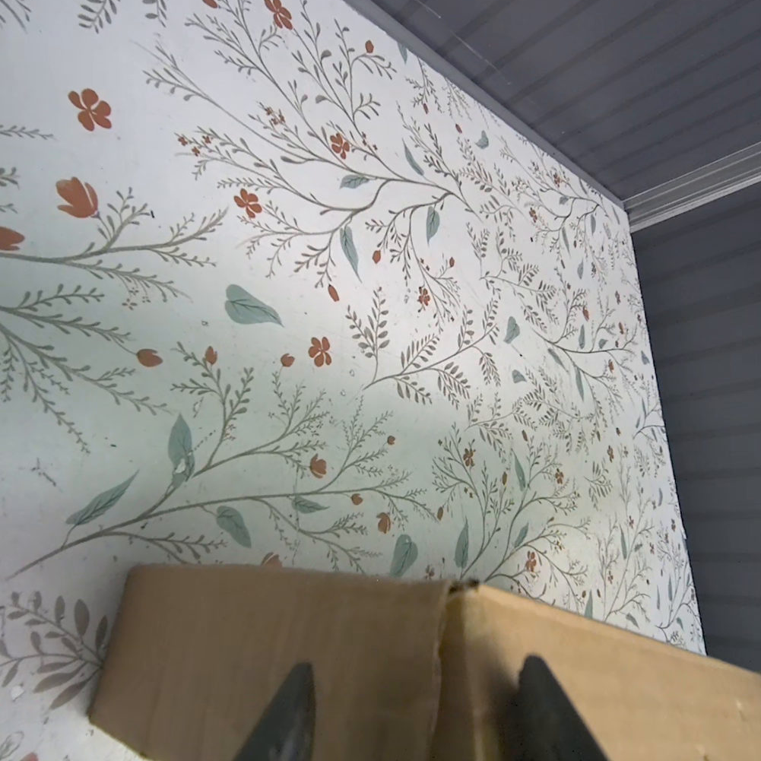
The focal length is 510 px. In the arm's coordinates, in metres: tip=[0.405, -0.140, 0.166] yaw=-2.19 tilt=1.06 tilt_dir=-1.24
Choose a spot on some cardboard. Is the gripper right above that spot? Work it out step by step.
Cardboard: pixel (416, 654)
Where the gripper would land: (409, 693)
Gap right in the picture ≈ 0.001 m
Gap up in the picture ≈ 0.006 m
Picture right, in the arm's axes = (cos(yaw), sin(yaw)) = (cos(-2.19), sin(-2.19)) = (-0.580, -0.814)
Picture up, in the arm's axes = (-sin(yaw), cos(yaw)) = (0.814, -0.580)
Move = gap right × picture right + gap up × picture up = 0.001 × (-0.580, -0.814) + 0.006 × (0.814, -0.580) = (0.004, -0.004) m
New position = tip + move = (0.405, -0.140) + (0.004, -0.004) = (0.409, -0.144) m
Distance to move = √(0.004² + (-0.004)²) = 0.006 m
Lined up (within 0.02 m)? 0.006 < 0.02, so yes
